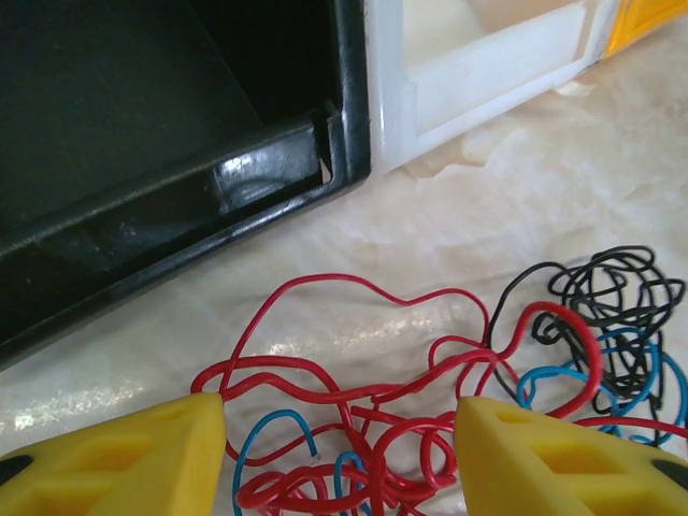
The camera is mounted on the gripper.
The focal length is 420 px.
Which object, the black bin at (269, 183) or the surface at (109, 177), has more distance to the camera?
[A] the black bin at (269, 183)
[B] the surface at (109, 177)
-> B
Which object, the surface at (29, 44) or the surface at (606, 76), has more distance to the camera?
[A] the surface at (606, 76)
[B] the surface at (29, 44)
-> A
Which object, the surface at (577, 180) or the surface at (316, 467), has more distance to the camera?
[A] the surface at (577, 180)
[B] the surface at (316, 467)
-> A
Can you tell how far the surface at (230, 335) is from the camera?
[A] 14 cm
[B] 7 cm
-> A
